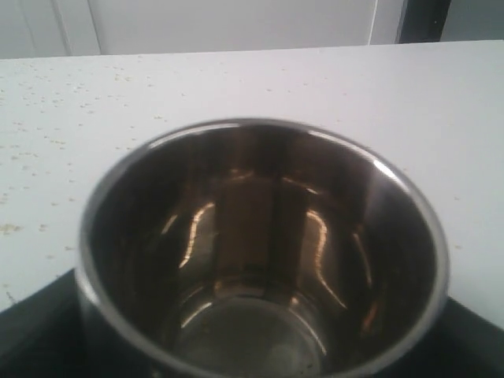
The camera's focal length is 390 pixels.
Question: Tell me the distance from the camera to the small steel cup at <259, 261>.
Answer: About 10 cm.

